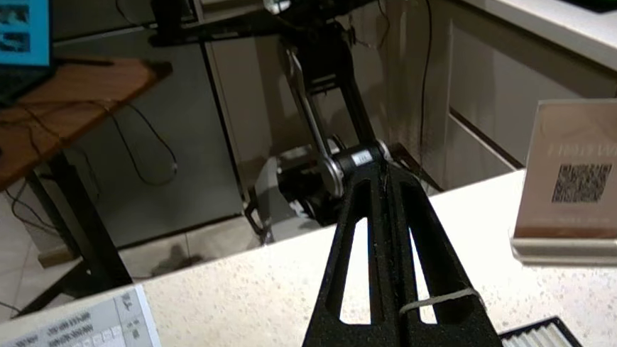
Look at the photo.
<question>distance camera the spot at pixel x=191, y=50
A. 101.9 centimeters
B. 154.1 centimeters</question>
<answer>B</answer>
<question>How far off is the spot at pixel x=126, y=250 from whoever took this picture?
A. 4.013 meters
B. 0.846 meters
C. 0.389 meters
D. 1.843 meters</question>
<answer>D</answer>
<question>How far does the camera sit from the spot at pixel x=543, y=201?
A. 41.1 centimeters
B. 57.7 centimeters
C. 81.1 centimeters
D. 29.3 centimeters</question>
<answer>A</answer>
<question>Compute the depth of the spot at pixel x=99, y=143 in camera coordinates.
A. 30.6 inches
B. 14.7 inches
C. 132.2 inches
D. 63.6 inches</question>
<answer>D</answer>
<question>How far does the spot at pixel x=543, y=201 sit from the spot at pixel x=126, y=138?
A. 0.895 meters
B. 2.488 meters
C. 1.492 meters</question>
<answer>C</answer>
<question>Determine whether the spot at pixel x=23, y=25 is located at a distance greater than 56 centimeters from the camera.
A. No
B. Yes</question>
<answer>B</answer>
